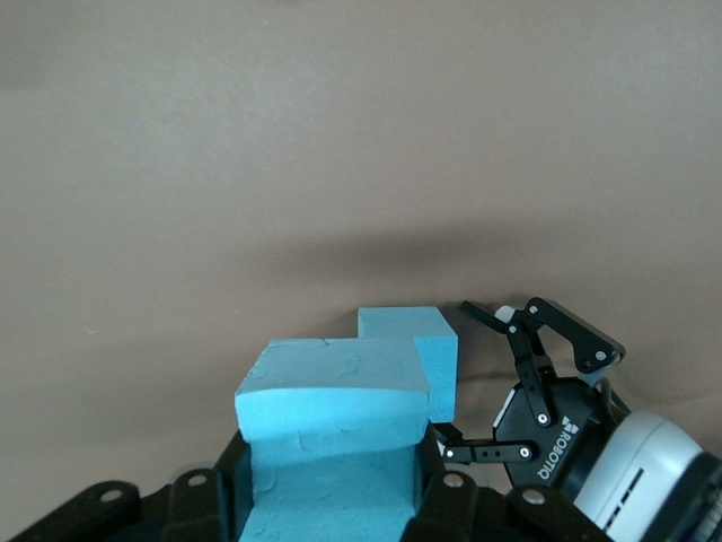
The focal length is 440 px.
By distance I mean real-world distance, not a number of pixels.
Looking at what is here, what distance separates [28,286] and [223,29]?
0.21 m

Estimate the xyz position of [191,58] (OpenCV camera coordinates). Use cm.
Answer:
(-10.9, -13.7, 27.3)

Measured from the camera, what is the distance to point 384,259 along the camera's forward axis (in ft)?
1.04

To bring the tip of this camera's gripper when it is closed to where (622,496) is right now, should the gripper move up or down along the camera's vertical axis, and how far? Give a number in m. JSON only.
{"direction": "down", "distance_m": 0.041}

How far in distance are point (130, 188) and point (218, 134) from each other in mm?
68

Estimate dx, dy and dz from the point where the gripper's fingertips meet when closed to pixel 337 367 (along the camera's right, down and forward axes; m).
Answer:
(0.001, -0.030, -0.010)

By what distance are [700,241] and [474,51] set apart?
0.757 feet

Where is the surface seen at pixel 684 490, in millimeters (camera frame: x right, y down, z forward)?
(139, 93, 189)

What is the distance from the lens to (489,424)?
35.9 centimetres

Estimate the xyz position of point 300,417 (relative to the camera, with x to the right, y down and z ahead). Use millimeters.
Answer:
(-20, 43, 134)

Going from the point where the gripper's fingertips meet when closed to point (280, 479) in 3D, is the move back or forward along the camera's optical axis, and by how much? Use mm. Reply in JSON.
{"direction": "back", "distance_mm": 28}

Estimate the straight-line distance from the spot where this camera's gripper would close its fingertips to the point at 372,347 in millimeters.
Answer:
38

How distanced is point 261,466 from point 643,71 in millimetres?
348

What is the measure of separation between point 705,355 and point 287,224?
361mm

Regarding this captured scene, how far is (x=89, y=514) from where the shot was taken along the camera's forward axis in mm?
98

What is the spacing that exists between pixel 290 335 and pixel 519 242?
0.18 m

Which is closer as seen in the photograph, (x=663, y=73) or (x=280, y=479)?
(x=280, y=479)

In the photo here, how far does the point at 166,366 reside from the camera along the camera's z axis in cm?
31.9

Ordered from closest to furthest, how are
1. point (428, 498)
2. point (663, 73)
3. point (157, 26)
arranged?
point (428, 498) → point (157, 26) → point (663, 73)

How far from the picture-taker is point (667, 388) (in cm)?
36.9

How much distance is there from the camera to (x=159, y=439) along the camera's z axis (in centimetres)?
33.2

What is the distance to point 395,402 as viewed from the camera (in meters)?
0.14

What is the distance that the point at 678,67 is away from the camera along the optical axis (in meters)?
0.30

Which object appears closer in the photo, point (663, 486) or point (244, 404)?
point (244, 404)

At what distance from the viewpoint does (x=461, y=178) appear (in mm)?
309

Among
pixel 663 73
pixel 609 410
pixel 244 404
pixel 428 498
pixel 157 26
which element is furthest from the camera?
pixel 663 73
